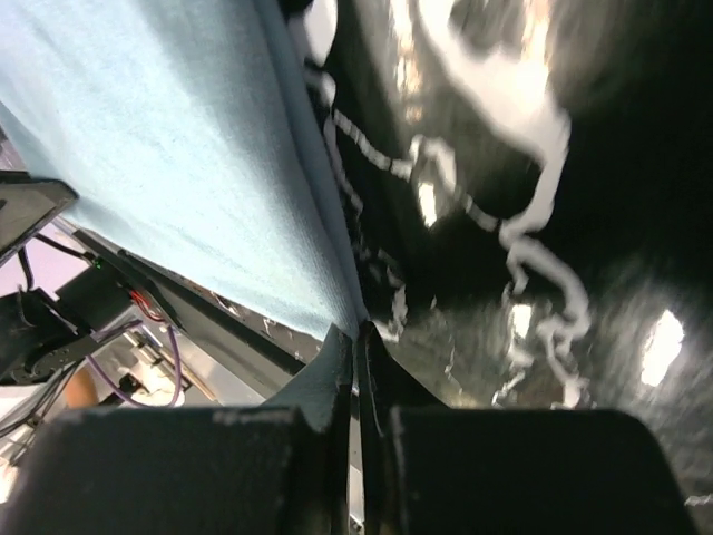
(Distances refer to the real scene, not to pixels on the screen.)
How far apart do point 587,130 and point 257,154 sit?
0.075 meters

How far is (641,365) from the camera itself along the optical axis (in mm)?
90

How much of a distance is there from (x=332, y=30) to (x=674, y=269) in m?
0.075

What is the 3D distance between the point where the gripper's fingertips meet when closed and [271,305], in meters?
0.047

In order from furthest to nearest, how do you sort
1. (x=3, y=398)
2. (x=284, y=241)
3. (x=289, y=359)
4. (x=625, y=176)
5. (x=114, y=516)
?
(x=3, y=398)
(x=289, y=359)
(x=284, y=241)
(x=625, y=176)
(x=114, y=516)

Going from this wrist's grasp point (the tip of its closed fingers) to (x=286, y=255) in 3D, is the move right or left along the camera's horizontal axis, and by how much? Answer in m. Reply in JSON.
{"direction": "left", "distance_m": 0.021}

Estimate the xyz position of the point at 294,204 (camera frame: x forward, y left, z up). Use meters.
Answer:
(0.115, 0.018, 0.018)

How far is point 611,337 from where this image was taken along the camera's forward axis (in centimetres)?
9.0

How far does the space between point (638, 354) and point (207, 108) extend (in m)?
0.115

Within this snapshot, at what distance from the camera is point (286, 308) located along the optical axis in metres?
0.171

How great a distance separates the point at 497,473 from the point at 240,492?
0.72 inches

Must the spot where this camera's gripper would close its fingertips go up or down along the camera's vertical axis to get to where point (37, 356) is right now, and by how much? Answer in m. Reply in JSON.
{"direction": "down", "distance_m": 0.062}

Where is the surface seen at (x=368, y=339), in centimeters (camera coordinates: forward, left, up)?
(12.2, -0.2, -1.9)

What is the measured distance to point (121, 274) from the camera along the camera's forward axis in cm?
46.7

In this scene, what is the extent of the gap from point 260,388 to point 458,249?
1.178 feet

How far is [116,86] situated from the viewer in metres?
0.138

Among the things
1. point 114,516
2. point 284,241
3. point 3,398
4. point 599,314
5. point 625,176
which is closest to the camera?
point 114,516

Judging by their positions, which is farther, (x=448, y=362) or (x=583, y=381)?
(x=448, y=362)

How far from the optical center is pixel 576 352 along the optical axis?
0.329 ft

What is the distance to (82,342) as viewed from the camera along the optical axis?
45.3 centimetres

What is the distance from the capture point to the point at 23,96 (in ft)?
0.676

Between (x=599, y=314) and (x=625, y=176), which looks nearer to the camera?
(x=625, y=176)

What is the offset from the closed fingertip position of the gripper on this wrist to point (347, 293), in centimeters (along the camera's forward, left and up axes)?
(-1.8, 0.2, 1.3)

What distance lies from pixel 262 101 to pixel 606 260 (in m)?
0.079

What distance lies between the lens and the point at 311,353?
24.1 centimetres

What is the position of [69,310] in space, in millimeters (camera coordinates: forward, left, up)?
(446, 301, -39)
